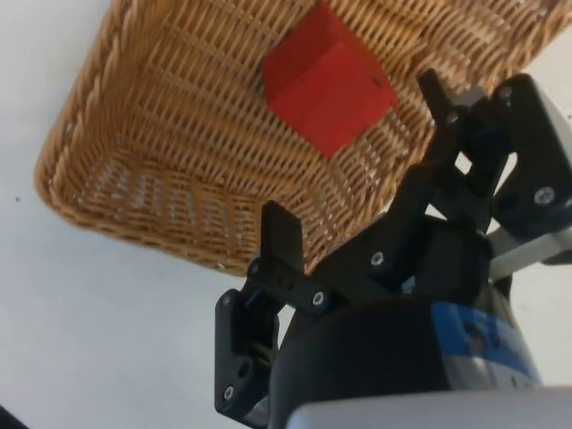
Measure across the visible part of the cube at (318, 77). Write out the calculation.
True span ≈ 7.0 cm
Edge pixels: (282, 39), (367, 129)
Apparent span = √((367 - 282)² + (129 - 39)²) = 124 px
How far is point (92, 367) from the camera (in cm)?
53.3
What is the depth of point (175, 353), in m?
0.528
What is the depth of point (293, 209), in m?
0.385
